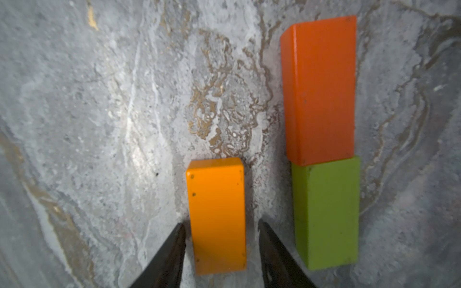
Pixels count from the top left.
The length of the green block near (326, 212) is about 5.9 cm.
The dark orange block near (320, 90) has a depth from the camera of 7.3 cm.
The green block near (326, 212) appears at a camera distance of 8.5 cm.
